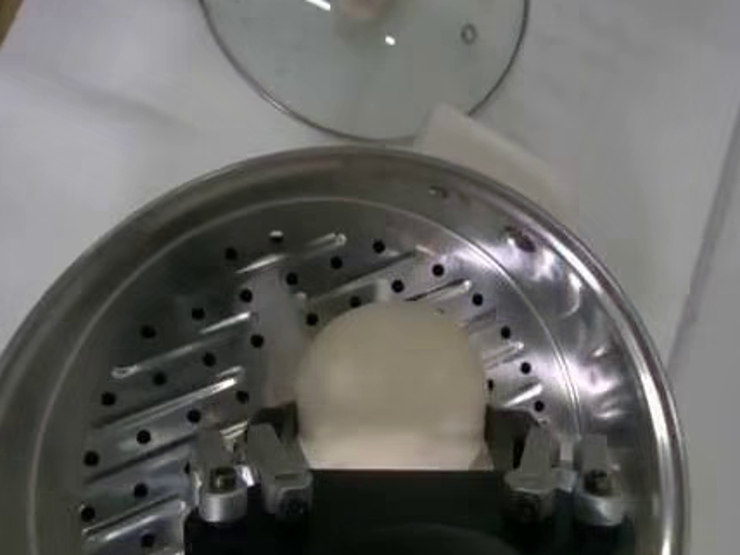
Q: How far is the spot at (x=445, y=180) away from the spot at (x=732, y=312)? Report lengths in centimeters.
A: It's about 36.6 cm.
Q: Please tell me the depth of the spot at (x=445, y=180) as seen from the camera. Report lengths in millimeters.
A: About 244 mm.
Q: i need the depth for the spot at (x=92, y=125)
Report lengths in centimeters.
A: Its depth is about 40.8 cm.
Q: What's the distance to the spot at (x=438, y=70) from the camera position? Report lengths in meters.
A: The spot at (x=438, y=70) sits about 0.470 m away.
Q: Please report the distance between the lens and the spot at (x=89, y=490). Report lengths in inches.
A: Around 10.0 in.
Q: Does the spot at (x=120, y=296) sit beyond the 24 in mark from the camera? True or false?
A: false
